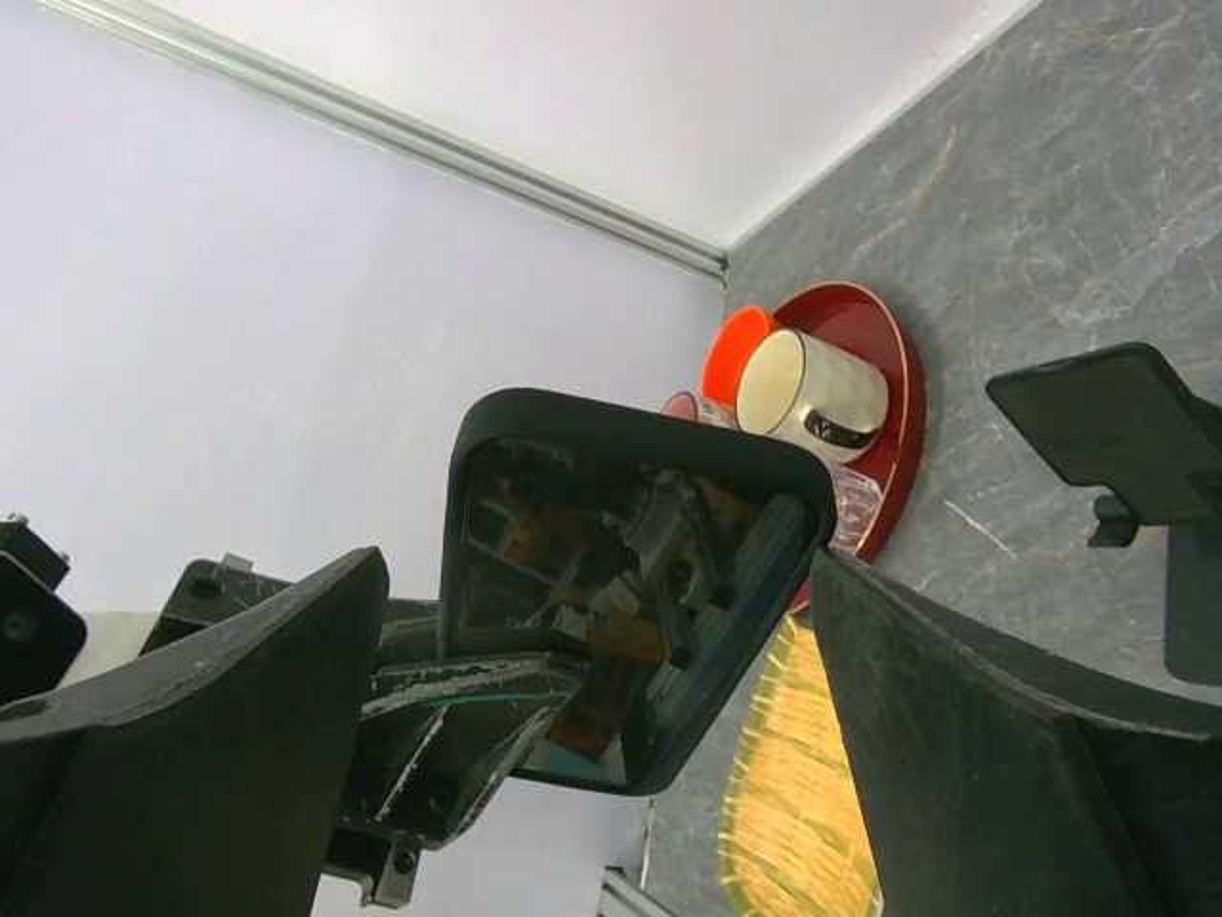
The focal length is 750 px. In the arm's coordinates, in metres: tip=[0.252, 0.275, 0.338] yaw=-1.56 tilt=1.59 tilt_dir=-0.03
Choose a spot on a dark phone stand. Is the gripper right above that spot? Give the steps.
Dark phone stand: pixel (1110, 415)
Going straight down, the gripper lands at: (698, 590)
Gap right in the picture ≈ 0.017 m
Gap up in the picture ≈ 0.117 m
Picture right, in the arm's axes = (cos(yaw), sin(yaw)) = (cos(-1.56), sin(-1.56)) = (0.011, -1.000)
Picture up, in the arm's axes = (-sin(yaw), cos(yaw)) = (1.000, 0.011)
Move = gap right * picture right + gap up * picture up = 0.017 * (0.011, -1.000) + 0.117 * (1.000, 0.011) = (0.117, -0.016) m
New position = tip + move = (0.252, 0.275) + (0.117, -0.016) = (0.369, 0.259) m
Distance to move = sqrt(0.117^2 + (-0.016)^2) = 0.118 m
Lined up (within 0.02 m)? 0.118 >= 0.02, so no
